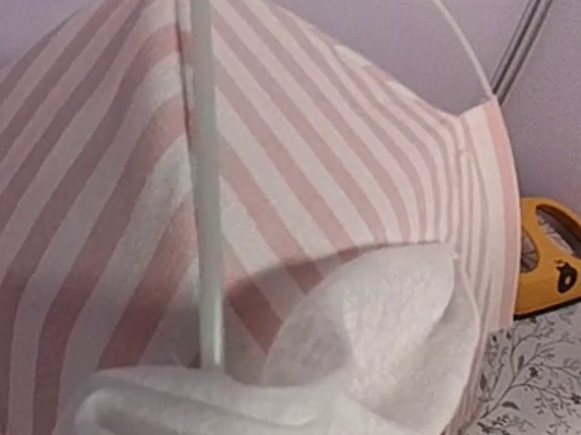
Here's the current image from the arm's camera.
As far as I can tell, the spot at [383, 18] is 25 in from the camera.
As far as I can tell, the spot at [492, 363] is 23 in from the camera.
As far as I can tell, the spot at [541, 408] is 22 in from the camera.
As far as I can tell, the spot at [413, 59] is 29 in from the camera.
As far as I can tell, the spot at [514, 101] is 36 in from the camera.
As far as I can tell, the spot at [526, 125] is 35 in from the camera.
